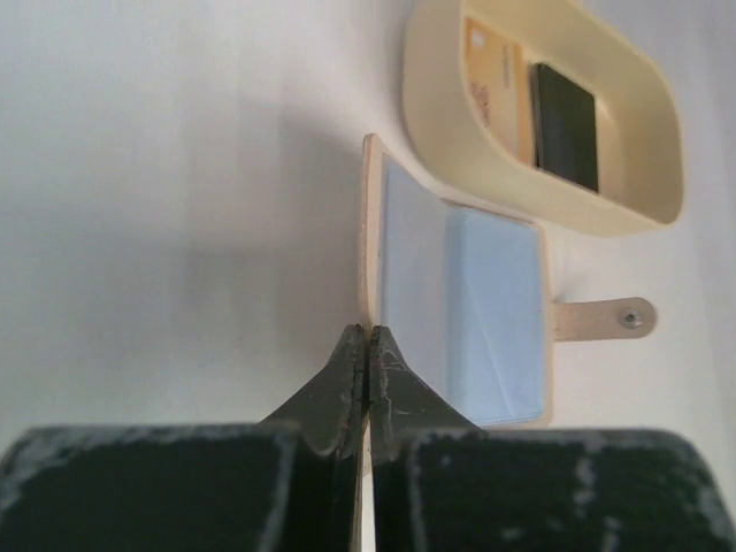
distance from camera to pixel (284, 40)? (in centimeters) No need to be exact. Just the number.
Answer: 19
Which one is more distant from the lens: pixel (538, 135) or pixel (393, 104)?
Answer: pixel (538, 135)
I want the depth gap: how far behind pixel (623, 515) is pixel (493, 25)? (in centimeters) No need to be exact. Just the number.
Answer: 23
Tell me if pixel (705, 177) is nearer to the camera than 60 cm. Return a boolean.
Answer: true
Pixel (544, 188) — depth? (in centimeters) No need to be exact. Just the number.
Answer: 22
How far is pixel (705, 177) from pixel (493, 25)? (in centimeters) No need to be exact. Just the number.
Answer: 28
